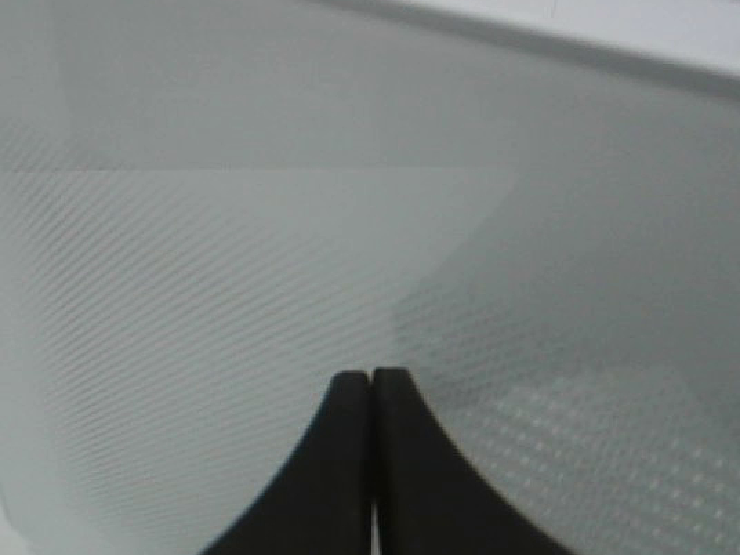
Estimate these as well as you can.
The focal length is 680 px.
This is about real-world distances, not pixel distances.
Q: Based on this photo, what's the distance between the point at column 610, row 225 and the point at column 454, row 118? Answer in a sentence.
A: As the crow flies, the point at column 610, row 225 to the point at column 454, row 118 is 29 millimetres.
Q: the depth at the point at column 344, row 446? Answer in a sentence.
A: The point at column 344, row 446 is at a depth of 92 millimetres.
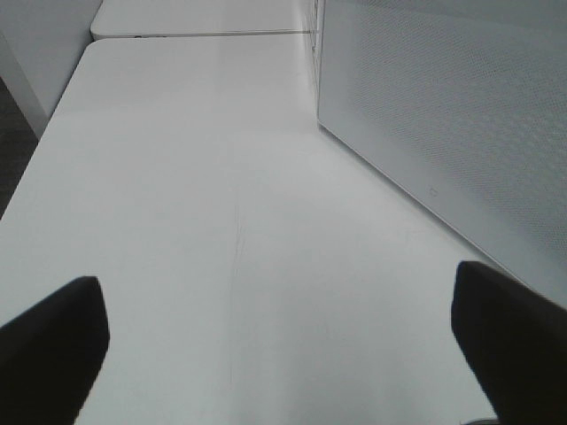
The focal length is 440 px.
Q: Based on this photo, what's the distance between the point at column 80, row 80 and the point at column 205, row 224? Answer in a sentence.
A: As the crow flies, the point at column 80, row 80 to the point at column 205, row 224 is 330 millimetres.
Q: the depth at the point at column 290, row 16? Answer in a sentence.
A: The point at column 290, row 16 is at a depth of 720 millimetres.
